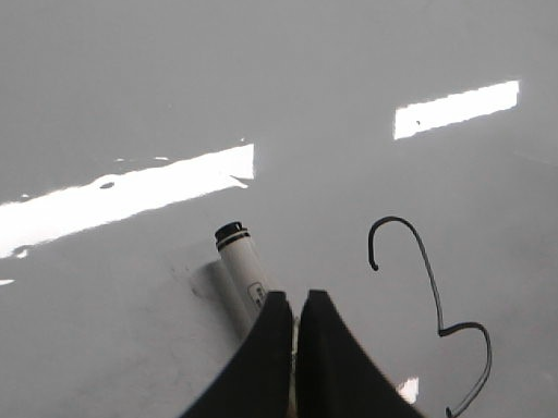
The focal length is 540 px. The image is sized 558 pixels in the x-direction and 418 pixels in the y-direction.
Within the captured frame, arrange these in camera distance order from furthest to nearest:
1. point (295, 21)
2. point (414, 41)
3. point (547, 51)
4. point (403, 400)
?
point (547, 51) → point (414, 41) → point (295, 21) → point (403, 400)

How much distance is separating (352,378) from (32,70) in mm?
229

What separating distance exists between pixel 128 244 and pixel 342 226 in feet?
0.353

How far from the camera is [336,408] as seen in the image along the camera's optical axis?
7.3 centimetres

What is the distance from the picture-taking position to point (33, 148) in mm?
237

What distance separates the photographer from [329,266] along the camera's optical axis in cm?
26.6

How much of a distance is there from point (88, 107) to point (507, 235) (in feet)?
0.800

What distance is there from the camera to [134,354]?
21.7 centimetres

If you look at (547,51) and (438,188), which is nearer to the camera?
(438,188)

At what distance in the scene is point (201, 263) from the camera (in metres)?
0.242

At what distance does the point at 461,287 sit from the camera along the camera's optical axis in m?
0.290

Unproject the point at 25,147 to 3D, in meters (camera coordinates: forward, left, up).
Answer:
(0.236, 0.109, 0.027)

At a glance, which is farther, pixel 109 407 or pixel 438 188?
pixel 438 188

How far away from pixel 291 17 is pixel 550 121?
0.686 ft

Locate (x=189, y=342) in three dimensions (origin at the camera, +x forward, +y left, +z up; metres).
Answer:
(0.226, 0.037, -0.054)

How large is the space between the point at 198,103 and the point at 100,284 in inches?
4.18

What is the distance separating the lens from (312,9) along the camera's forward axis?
343 mm

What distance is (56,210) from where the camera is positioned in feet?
0.751

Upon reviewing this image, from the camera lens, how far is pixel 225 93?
288mm

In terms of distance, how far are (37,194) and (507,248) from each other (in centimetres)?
25.2

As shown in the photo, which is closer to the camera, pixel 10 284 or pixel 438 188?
pixel 10 284

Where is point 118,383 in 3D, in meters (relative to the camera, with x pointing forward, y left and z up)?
(0.211, 0.061, -0.066)

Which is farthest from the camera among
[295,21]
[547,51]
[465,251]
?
[547,51]
